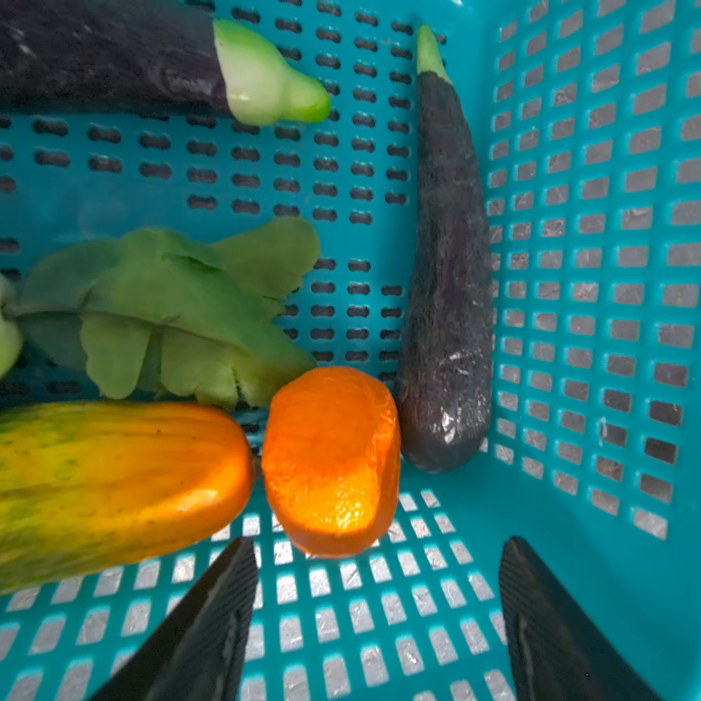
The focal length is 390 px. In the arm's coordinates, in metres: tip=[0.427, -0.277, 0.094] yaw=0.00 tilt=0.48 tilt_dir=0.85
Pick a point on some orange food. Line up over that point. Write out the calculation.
Orange food: pixel (329, 461)
Where the gripper would land: (346, 515)
Error right in the picture ≈ -0.004 m
Error up in the picture ≈ 0.015 m
Picture right, in the arm's axes = (cos(yaw), sin(yaw)) = (cos(0.00), sin(0.00)) = (1.000, 0.000)
Picture up, in the arm's axes = (-sin(yaw), cos(yaw)) = (0.000, 1.000)
Move = error right × picture right + error up × picture up = -0.004 × (1.000, 0.000) + 0.015 × (0.000, 1.000) = (-0.004, 0.015) m
Goal = tip + move = (0.427, -0.277) + (-0.004, 0.015) = (0.423, -0.262) m
Length of the move = √((-0.004)² + 0.015²) = 0.016 m
Lined up already (within 0.02 m)? 0.016 < 0.02, so yes
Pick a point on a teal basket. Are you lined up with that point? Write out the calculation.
Teal basket: pixel (595, 242)
Where the gripper would land: (346, 515)
Error right in the picture ≈ 0.084 m
Error up in the picture ≈ 0.076 m
Picture right, in the arm's axes = (cos(yaw), sin(yaw)) = (cos(0.00), sin(0.00)) = (1.000, 0.000)
Picture up, in the arm's axes = (-sin(yaw), cos(yaw)) = (0.000, 1.000)
Move = error right × picture right + error up × picture up = 0.084 × (1.000, 0.000) + 0.076 × (0.000, 1.000) = (0.084, 0.076) m
Goal = tip + move = (0.427, -0.277) + (0.084, 0.076) = (0.511, -0.201) m
Length of the move = √(0.084² + 0.076²) = 0.113 m
Lined up (within 0.02 m)? 0.113 ≥ 0.02, so no
